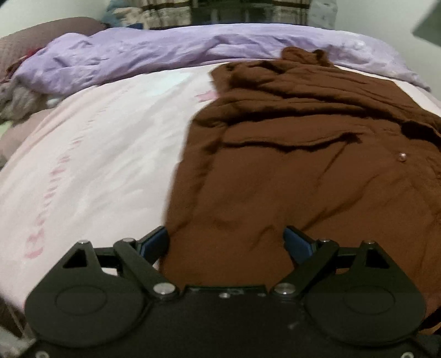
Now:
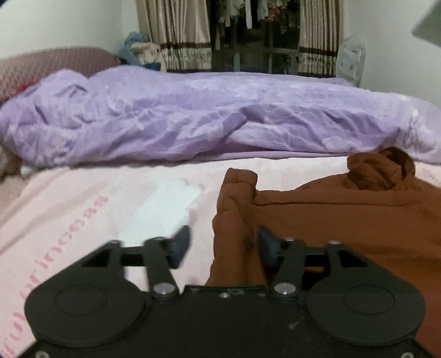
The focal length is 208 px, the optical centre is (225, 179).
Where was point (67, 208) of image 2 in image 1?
[106, 95]
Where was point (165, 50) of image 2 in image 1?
[147, 12]
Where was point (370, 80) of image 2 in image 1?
[342, 29]
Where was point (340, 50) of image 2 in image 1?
[313, 3]
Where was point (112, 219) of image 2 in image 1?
[142, 89]
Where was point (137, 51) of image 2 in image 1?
[120, 15]
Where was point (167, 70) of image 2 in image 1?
[150, 28]
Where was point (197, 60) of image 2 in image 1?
[177, 18]
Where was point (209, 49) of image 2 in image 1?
[188, 7]
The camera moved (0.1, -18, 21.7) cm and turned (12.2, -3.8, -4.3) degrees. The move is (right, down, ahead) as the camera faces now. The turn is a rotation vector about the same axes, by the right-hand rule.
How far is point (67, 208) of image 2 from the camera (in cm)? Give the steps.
In image 1: (106, 95)
Lens distortion: too large to triangulate
Depth ≈ 25.9 cm
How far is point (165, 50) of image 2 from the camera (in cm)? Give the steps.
In image 1: (147, 12)
Lens distortion: too large to triangulate
Depth ≈ 187.4 cm
